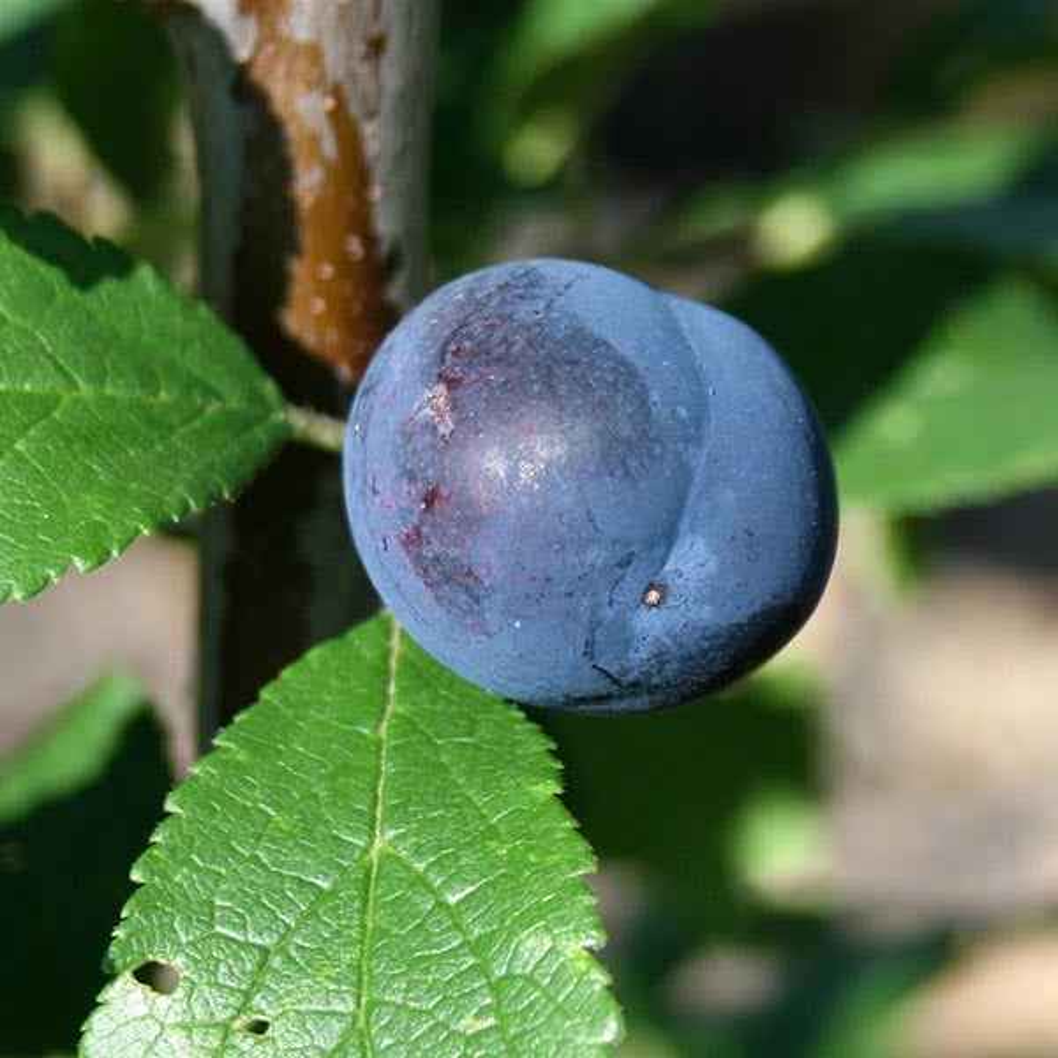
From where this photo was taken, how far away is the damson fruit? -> 127 mm.
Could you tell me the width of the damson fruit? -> 25 mm.
